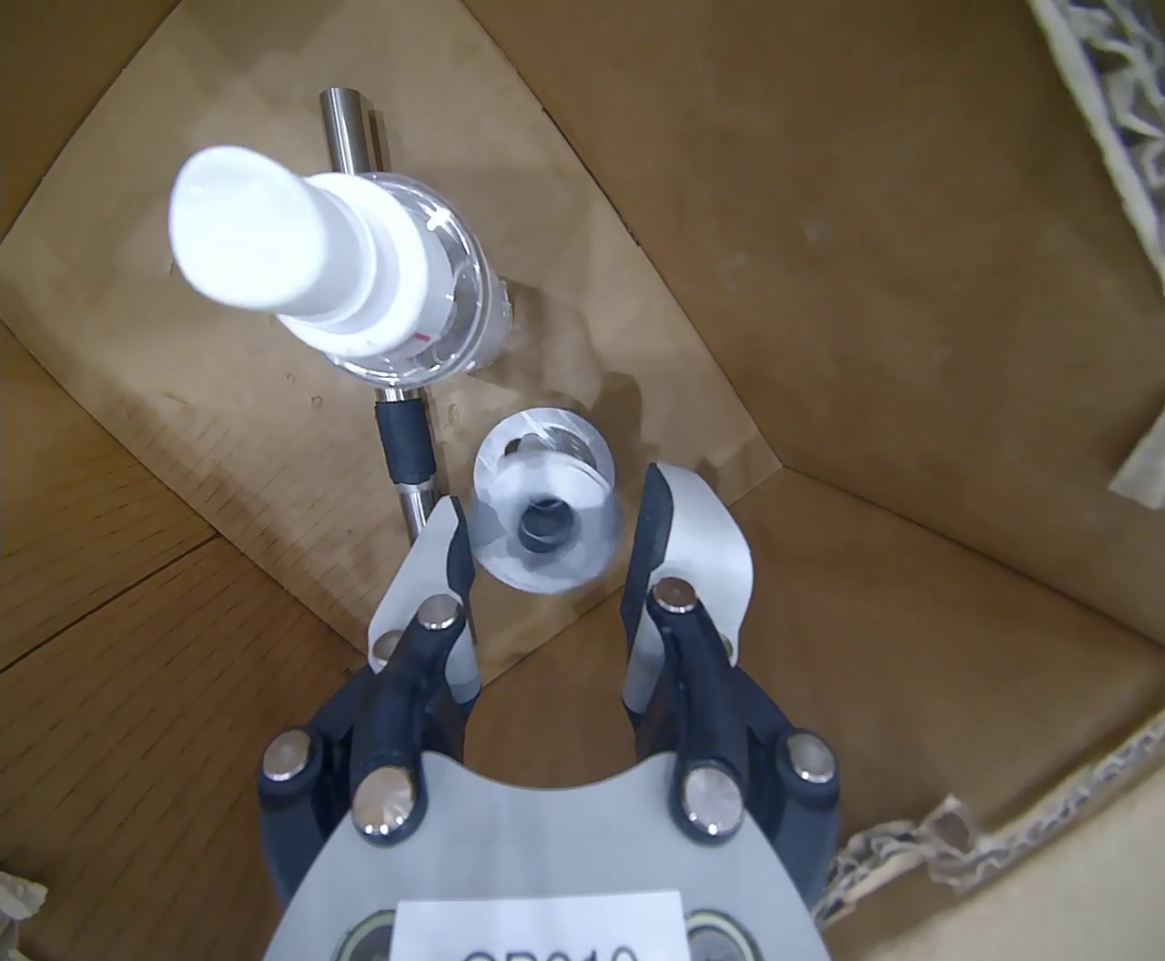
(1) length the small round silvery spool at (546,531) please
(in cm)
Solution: close to 6.5 cm
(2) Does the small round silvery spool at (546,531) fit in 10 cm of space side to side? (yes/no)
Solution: Yes
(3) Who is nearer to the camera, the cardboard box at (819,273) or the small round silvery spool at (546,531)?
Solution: The cardboard box is in front.
